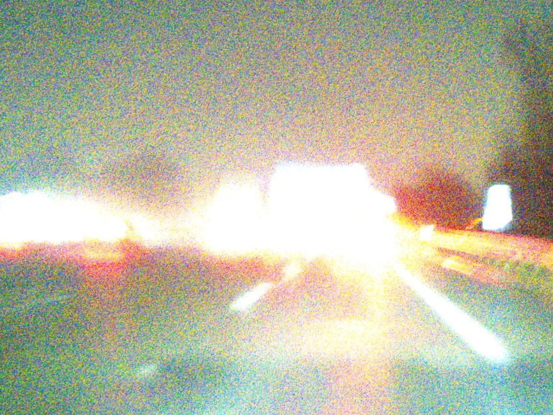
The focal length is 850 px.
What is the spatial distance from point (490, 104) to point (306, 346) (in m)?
29.6

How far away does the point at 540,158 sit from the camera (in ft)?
124

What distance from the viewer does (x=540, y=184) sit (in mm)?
37782

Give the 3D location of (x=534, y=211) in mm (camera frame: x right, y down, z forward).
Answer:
(11762, 158, 37832)

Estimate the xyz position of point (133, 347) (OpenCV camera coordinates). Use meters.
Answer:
(-1.79, 1.68, 10.98)

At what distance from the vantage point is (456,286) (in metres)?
38.5

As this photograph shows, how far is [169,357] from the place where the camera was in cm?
986

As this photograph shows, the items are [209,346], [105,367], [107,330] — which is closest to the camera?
[105,367]

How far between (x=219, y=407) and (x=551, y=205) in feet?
108

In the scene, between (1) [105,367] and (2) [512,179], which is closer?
(1) [105,367]

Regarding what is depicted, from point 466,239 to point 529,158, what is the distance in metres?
4.55

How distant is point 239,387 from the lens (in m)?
8.15

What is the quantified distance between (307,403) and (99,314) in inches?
322

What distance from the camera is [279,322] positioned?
42.6ft

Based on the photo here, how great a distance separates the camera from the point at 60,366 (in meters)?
9.35

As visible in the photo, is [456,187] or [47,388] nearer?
[47,388]

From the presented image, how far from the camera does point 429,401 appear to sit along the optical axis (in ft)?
24.2

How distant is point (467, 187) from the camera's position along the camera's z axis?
38602mm

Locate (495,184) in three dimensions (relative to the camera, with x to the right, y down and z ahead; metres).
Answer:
(10.02, -1.00, 38.30)

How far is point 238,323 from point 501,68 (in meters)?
27.9

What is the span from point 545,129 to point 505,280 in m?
6.82

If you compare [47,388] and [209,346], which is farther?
[209,346]

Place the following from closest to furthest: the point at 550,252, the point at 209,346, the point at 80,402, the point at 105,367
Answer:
the point at 80,402 < the point at 105,367 < the point at 209,346 < the point at 550,252
